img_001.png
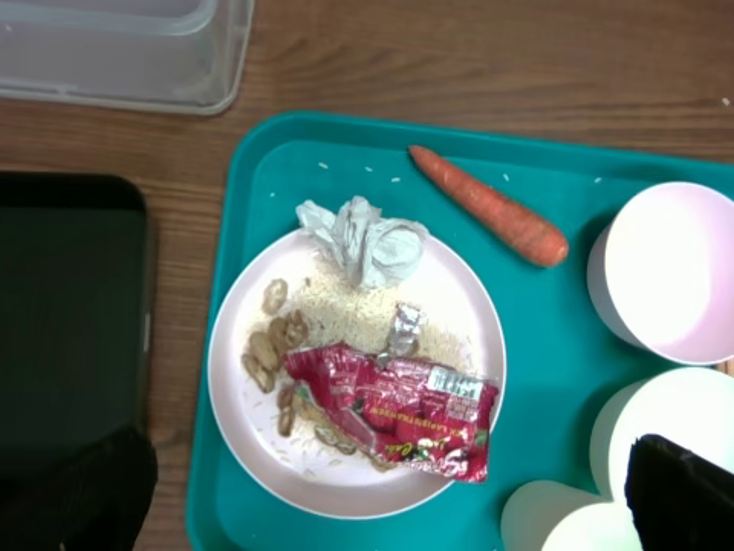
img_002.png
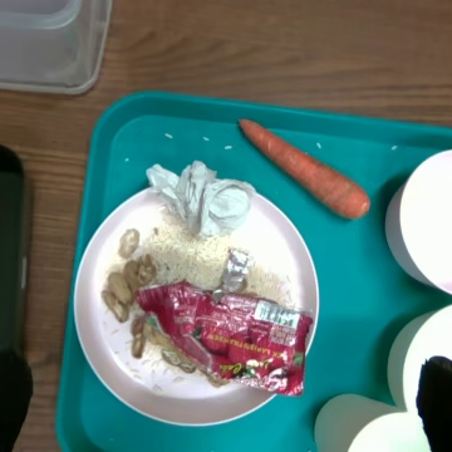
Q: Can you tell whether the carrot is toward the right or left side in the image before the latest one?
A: right
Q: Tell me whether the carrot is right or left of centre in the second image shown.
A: right
